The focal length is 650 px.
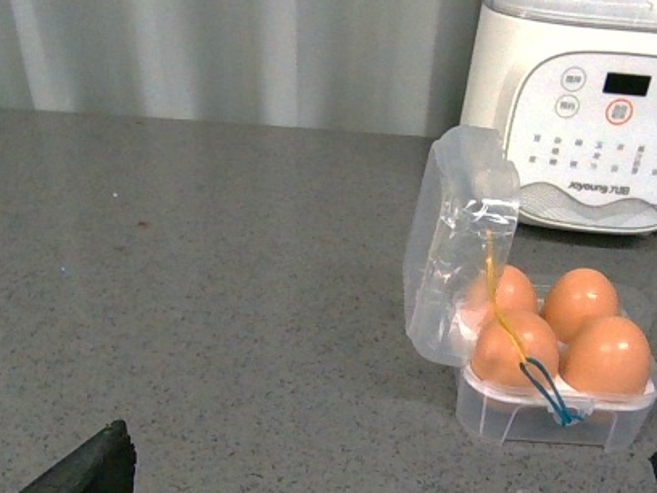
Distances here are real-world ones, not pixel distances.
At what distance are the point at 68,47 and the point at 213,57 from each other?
17.2cm

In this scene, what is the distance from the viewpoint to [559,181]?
0.504 metres

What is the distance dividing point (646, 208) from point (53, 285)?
44.7cm

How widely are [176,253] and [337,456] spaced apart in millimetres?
243

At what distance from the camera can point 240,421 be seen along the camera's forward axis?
0.330m

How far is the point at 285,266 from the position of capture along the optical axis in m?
0.483

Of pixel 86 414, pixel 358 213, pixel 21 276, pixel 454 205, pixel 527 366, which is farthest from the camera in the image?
pixel 358 213

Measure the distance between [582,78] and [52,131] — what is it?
568 mm

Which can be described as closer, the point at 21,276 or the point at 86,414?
the point at 86,414

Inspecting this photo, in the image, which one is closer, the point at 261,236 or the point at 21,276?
the point at 21,276

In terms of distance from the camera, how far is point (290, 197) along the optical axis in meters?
0.604

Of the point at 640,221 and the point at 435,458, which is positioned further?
the point at 640,221

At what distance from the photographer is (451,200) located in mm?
279

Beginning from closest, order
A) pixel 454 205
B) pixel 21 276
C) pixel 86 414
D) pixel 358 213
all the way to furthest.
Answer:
pixel 454 205, pixel 86 414, pixel 21 276, pixel 358 213

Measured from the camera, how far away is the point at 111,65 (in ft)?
2.587

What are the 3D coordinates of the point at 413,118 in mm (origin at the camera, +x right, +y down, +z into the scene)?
(102, -152, 787)

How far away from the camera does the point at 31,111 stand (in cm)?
81.5

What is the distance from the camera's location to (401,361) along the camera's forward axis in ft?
1.250

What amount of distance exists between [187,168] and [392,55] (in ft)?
0.894

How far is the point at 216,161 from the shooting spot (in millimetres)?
682

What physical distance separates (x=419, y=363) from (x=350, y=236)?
176 mm

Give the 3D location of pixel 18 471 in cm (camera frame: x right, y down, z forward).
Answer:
(-14.6, 10.5, 29.3)

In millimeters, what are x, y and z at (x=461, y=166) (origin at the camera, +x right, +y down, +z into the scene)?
(60, -35, 293)
